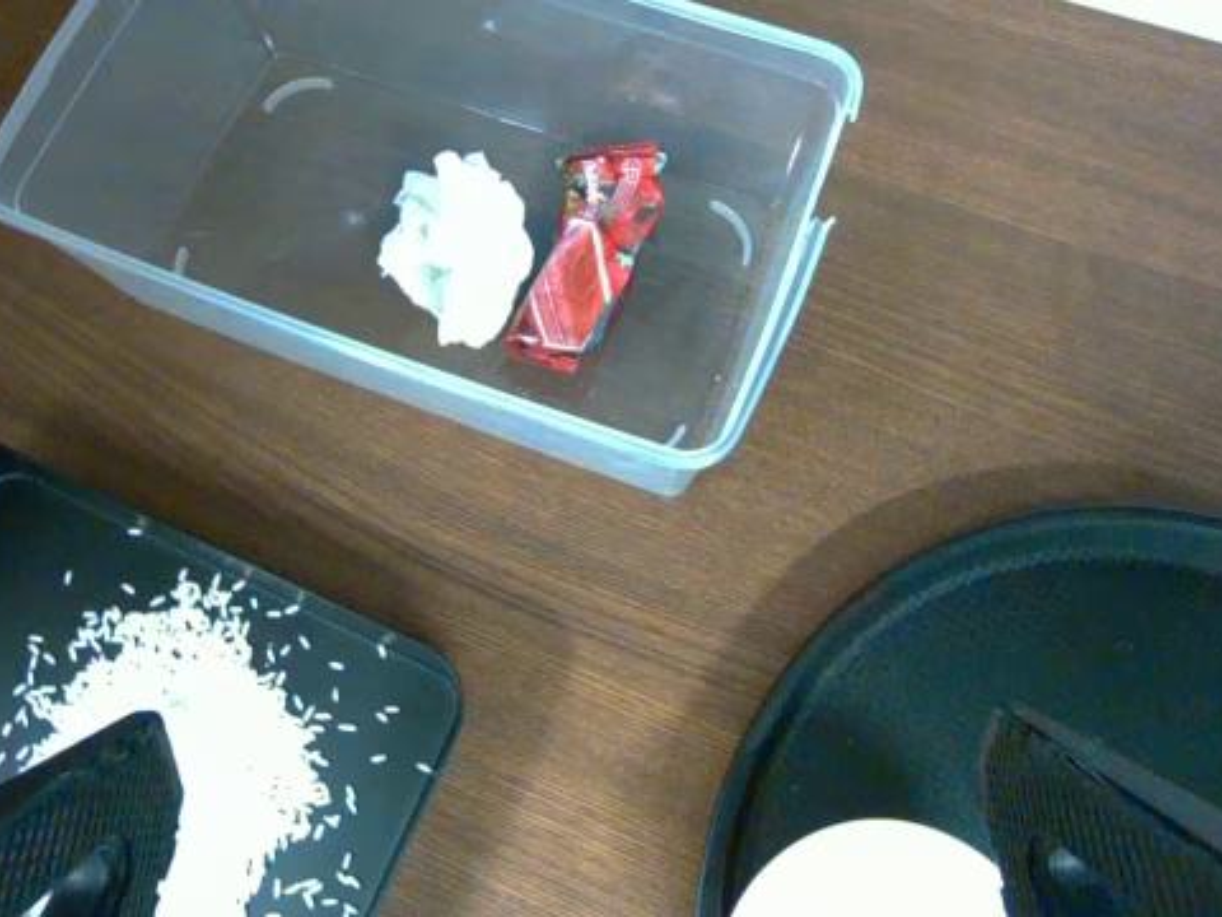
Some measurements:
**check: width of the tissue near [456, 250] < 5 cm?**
no

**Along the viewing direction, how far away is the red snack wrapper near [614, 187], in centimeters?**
about 39.3 cm

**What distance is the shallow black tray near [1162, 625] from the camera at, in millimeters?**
about 352 mm

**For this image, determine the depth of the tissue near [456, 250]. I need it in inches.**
about 14.7 in

